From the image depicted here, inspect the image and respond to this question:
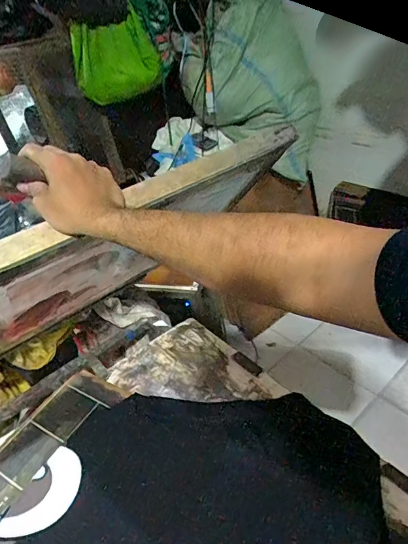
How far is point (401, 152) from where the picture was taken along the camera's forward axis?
156.9 cm

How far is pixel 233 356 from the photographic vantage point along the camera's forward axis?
0.917 meters

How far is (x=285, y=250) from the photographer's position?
0.313m

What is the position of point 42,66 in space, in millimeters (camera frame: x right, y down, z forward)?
(-551, -700, 1355)

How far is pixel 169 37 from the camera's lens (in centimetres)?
133.5

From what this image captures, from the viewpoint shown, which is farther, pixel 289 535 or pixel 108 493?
pixel 108 493

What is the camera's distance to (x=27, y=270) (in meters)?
0.478

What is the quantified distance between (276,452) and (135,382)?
0.341 m

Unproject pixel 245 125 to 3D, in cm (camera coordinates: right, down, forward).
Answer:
(16.9, -59.5, 161.6)

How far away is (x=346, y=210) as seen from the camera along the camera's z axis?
5.800ft

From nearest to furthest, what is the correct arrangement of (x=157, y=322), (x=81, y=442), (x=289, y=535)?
(x=289, y=535) → (x=81, y=442) → (x=157, y=322)

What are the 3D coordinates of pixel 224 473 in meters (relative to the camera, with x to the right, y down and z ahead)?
(0.036, 0.348, 0.695)

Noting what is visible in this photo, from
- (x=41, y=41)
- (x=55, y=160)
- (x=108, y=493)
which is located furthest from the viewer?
(x=41, y=41)

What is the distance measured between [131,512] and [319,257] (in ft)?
1.945

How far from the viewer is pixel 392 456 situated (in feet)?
5.129

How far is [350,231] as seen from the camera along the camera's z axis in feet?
0.971

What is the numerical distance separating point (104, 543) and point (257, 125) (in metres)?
1.436

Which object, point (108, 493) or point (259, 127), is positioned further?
point (259, 127)

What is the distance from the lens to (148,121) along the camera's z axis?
150.1 cm

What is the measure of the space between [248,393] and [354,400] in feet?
3.002

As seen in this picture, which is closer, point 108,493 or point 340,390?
point 108,493

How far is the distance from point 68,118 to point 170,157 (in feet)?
1.344

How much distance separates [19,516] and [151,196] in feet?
1.940
